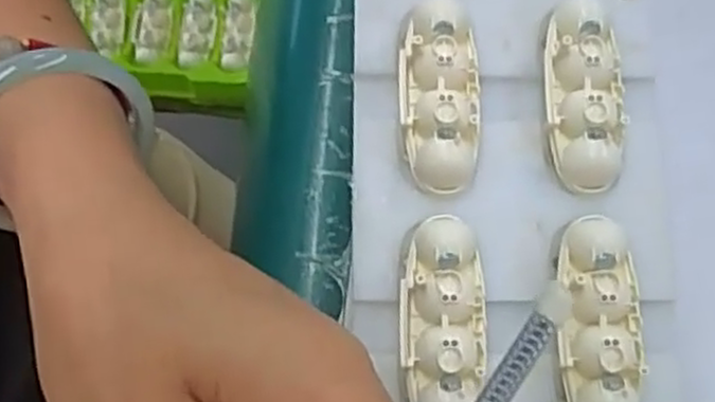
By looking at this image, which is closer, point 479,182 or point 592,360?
point 592,360

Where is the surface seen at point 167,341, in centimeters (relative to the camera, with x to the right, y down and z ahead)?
(-3.8, 2.8, 16.4)

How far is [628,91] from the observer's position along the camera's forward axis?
25.5 cm

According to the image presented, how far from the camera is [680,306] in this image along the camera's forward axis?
0.790ft

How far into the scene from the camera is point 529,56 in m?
0.261

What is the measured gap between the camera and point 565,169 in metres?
0.244

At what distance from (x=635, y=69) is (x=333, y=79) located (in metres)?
0.102

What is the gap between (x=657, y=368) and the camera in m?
0.231

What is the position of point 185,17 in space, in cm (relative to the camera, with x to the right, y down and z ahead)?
(-12.3, -13.2, 58.3)

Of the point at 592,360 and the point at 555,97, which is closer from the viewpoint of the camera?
the point at 592,360

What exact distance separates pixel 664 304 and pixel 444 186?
0.251 feet

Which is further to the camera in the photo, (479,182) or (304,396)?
(479,182)

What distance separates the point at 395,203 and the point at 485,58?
5.8cm

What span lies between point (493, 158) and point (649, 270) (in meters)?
0.059

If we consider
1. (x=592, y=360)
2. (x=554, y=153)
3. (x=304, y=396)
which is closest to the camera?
(x=304, y=396)

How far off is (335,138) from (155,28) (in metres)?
0.353

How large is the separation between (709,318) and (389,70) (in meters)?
0.129

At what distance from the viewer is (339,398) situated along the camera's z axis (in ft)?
0.527

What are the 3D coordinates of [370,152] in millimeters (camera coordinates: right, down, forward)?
(4, -15, 252)

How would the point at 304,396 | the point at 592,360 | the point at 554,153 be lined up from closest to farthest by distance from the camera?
the point at 304,396
the point at 592,360
the point at 554,153

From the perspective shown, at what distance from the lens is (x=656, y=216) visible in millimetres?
247

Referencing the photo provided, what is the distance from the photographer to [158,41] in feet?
1.907

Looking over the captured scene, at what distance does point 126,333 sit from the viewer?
16.7 centimetres
